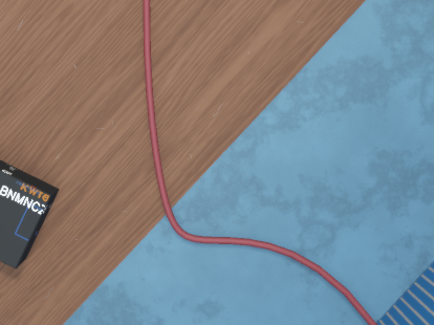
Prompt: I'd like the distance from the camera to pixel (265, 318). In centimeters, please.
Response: Roughly 41.7 cm.

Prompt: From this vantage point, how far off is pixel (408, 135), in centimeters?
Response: Maybe 40.4 cm.

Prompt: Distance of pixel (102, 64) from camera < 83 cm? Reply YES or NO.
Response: YES.

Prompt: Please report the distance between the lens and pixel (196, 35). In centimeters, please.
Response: 38.7 cm from the camera.

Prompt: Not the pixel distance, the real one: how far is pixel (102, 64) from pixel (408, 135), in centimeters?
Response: Estimated: 22.3 cm.

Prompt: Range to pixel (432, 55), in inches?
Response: About 15.6 in.

